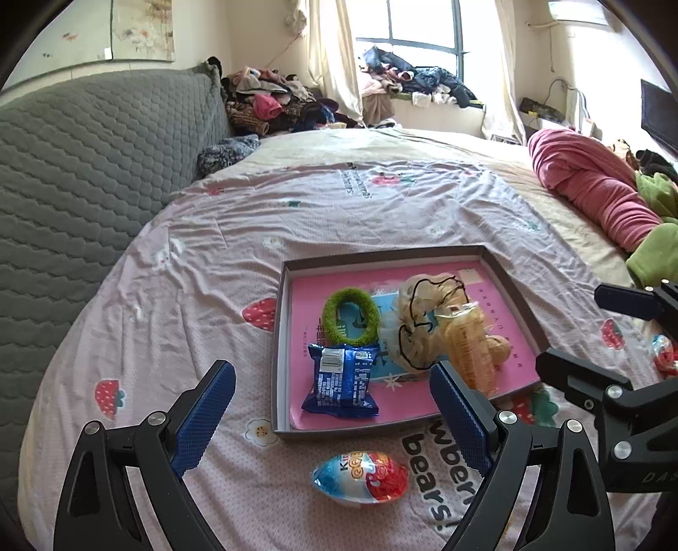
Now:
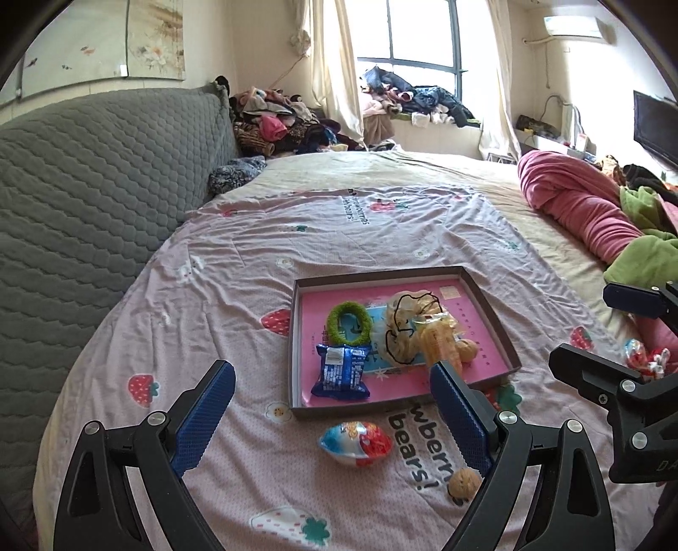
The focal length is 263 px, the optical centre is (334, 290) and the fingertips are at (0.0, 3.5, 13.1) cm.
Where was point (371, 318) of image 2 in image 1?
[378, 309]
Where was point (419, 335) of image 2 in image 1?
[442, 333]
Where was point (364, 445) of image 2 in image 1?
[372, 487]
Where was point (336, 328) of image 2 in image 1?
[334, 322]
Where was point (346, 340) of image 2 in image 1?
[347, 339]
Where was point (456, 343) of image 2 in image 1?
[487, 342]
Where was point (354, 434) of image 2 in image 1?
[359, 473]
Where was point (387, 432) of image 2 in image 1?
[401, 459]
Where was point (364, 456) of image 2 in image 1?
[372, 501]
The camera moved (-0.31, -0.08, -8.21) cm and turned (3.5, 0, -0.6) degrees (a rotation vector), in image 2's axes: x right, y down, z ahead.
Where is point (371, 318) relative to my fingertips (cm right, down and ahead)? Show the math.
Same point in image 1: (378, 309)
Lens distortion: small
With the camera's turn undone = (378, 309) rotated by (-3.5, 0, 0.6) degrees = (378, 326)
Parallax in y = 326 - 318 = 8 px, too small to triangulate
Depth ≈ 37.3 cm
Right of the camera = (x - centre x) · depth / focal length = (371 - 334) · 37.3 / 263 = 5.2 cm
Down from the camera = (y - centre y) · depth / focal length = (318 - 290) · 37.3 / 263 = 4.0 cm
Offset = (right, down, depth) - fingertips = (5.2, 4.0, 37.3) - (0.0, 3.5, 13.1) = (5.2, 0.5, 24.2) cm
Would the fingertips close on that exact spot? no
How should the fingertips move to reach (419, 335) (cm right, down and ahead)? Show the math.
Same point in image 1: (442, 333)
Lens distortion: too large to triangulate
Depth ≈ 31.1 cm
Right of the camera ≈ 10.5 cm
Down from the camera ≈ 5.6 cm
Offset = (right, down, depth) - fingertips = (10.5, 5.6, 31.1) - (0.0, 3.5, 13.1) = (10.5, 2.1, 18.0) cm
Would the fingertips close on that exact spot? no
